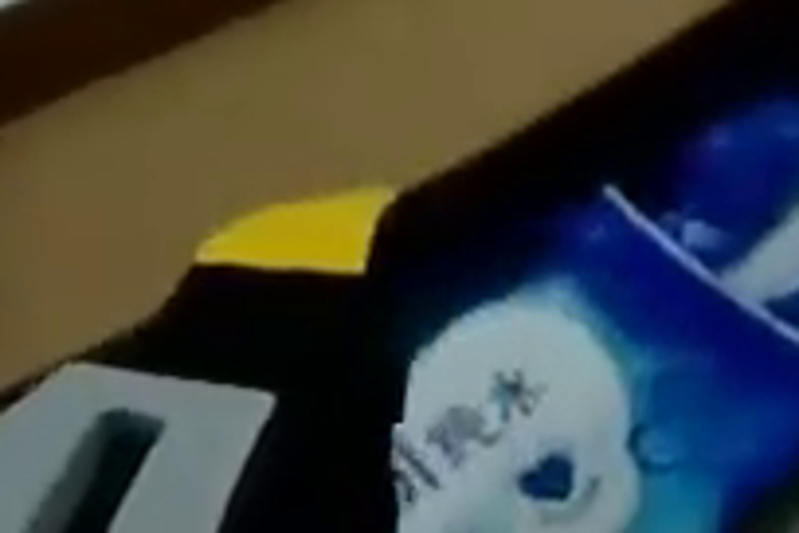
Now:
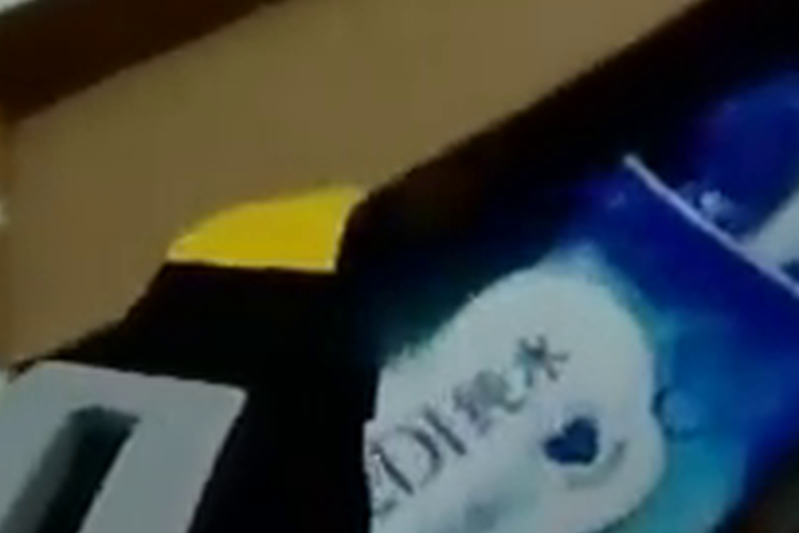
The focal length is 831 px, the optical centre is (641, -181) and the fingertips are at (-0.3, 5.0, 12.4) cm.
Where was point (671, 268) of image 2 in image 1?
[649, 303]
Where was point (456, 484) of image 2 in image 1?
[431, 516]
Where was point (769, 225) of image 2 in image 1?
[752, 257]
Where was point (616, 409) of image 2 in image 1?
[592, 445]
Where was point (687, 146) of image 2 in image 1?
[671, 176]
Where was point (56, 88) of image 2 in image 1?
[33, 97]
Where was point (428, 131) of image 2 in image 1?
[429, 147]
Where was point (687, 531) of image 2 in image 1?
out of view
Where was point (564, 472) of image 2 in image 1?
[538, 508]
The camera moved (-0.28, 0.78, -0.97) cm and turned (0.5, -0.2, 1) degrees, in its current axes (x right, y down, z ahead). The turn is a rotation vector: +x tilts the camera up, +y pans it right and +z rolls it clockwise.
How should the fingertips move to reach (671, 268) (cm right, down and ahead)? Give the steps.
In image 1: (649, 303)
Lens distortion: too large to triangulate
Depth ~ 20.7 cm
Right of the camera ~ 0.8 cm
Down from the camera ~ 12.5 cm
From the fingertips = (right, down, depth) - fingertips = (0.8, 12.5, 20.7) - (-0.3, 5.0, 12.4) = (1.1, 7.5, 8.3) cm
Would closing now pinch that exact spot? no
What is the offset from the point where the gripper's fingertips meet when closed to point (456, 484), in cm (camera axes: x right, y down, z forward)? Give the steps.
In image 1: (431, 516)
Lens distortion: too large to triangulate
Depth ~ 15.5 cm
Right of the camera ~ -4.6 cm
Down from the camera ~ 16.6 cm
From the fingertips = (right, down, depth) - fingertips = (-4.6, 16.6, 15.5) - (-0.3, 5.0, 12.4) = (-4.3, 11.6, 3.1) cm
Would closing now pinch that exact spot? no
